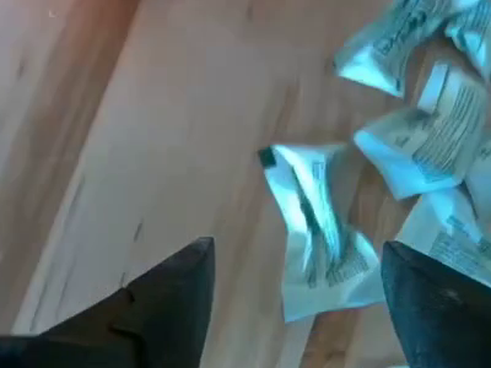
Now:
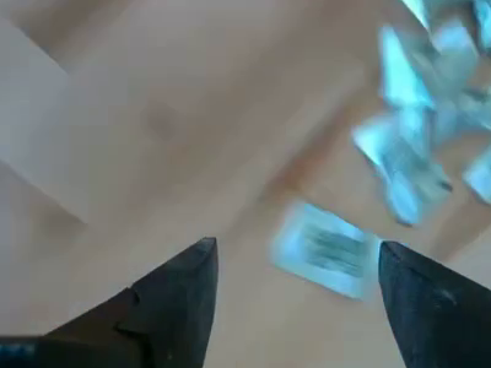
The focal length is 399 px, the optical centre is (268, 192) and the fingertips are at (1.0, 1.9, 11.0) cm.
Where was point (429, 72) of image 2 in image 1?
[430, 144]
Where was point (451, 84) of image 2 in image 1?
[465, 141]
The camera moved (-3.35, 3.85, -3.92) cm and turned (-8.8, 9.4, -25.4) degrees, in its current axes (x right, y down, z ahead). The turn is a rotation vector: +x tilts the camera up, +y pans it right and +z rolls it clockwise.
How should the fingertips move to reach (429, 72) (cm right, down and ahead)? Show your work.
Match in image 1: (430, 144)
Lens distortion: small
With the camera's turn undone = (430, 144) rotated by (8.8, -9.4, 25.4) degrees = (379, 145)
Shift in y = 145 − 72 = 73 px
Pixels from centre = 145 − 192 = -47 px
Depth = (focal length × move down − pixels from centre × move ahead) ÷ shift = (399 × 3.85 − (-47) × (-3.92)) ÷ 73 = (1536.15 − 184.24) ÷ 73 = 1351.91 ÷ 73 = 18.5 cm
Right of the camera = (x − centre x) × depth ÷ focal length = (429 − 268) × 18.5 ÷ 399 = 7.5 cm
Down from the camera = (y − centre y) × depth ÷ focal length = (72 − 192) × 18.5 ÷ 399 = -5.6 cm
Offset = (right, down, depth) − fingertips = (7.5, -5.6, 18.5) − (1.0, 1.9, 11.0) = (6.5, -7.5, 7.5) cm
Between the fingers? no
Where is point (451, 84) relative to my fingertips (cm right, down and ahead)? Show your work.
Match in image 1: (465, 141)
Lens distortion: small
With the camera's turn undone = (465, 141) rotated by (8.8, -9.4, 25.4) degrees = (409, 157)
Shift in y = 157 − 84 = 73 px
Pixels from centre = 157 − 192 = -35 px
Depth = (focal length × move down − pixels from centre × move ahead) ÷ shift = (399 × 3.85 − (-35) × (-3.92)) ÷ 73 = (1536.15 − 137.2) ÷ 73 = 1398.95 ÷ 73 = 19.2 cm
Right of the camera = (x − centre x) × depth ÷ focal length = (451 − 268) × 19.2 ÷ 399 = 8.8 cm
Down from the camera = (y − centre y) × depth ÷ focal length = (84 − 192) × 19.2 ÷ 399 = -5.2 cm
Offset = (right, down, depth) − fingertips = (8.8, -5.2, 19.2) − (1.0, 1.9, 11.0) = (7.8, -7.1, 8.2) cm
Between the fingers? no
